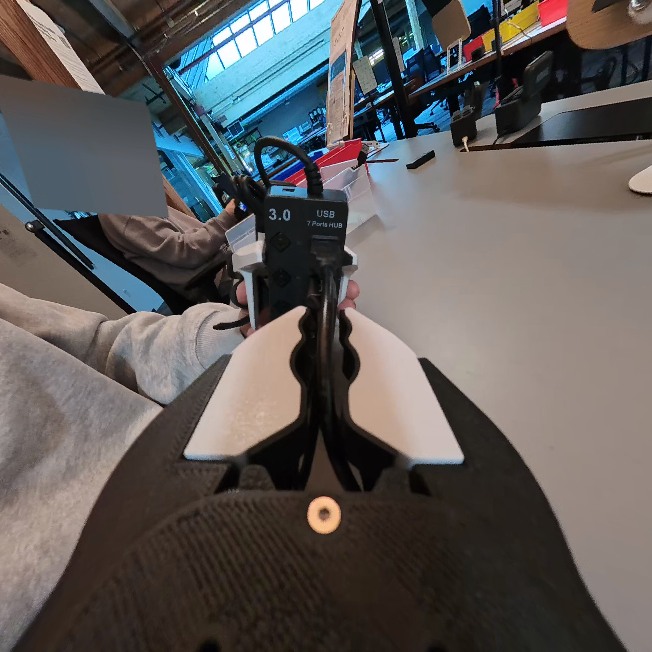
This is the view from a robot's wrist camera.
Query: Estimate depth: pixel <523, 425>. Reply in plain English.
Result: Pixel <523, 425> sits about 16.1 centimetres away.
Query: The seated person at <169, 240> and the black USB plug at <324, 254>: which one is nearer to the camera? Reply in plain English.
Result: The black USB plug, I think.
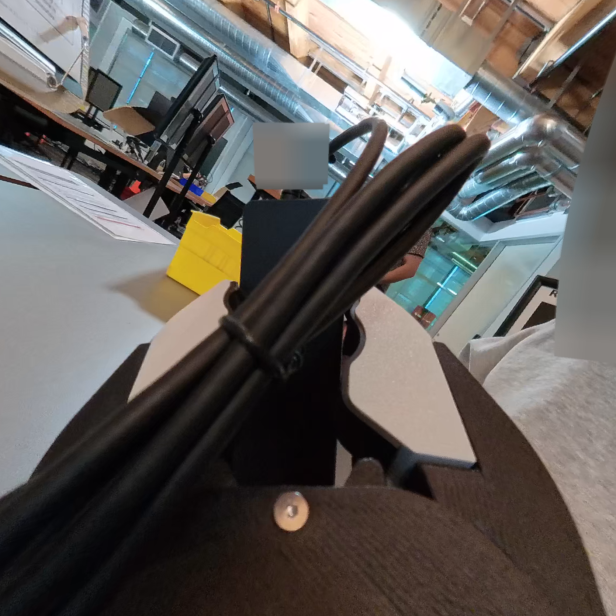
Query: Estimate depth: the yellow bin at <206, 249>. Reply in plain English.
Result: The yellow bin at <206, 249> sits about 42.3 centimetres away.
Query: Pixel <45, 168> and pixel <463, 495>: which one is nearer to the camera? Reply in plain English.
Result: Pixel <463, 495>, I think.
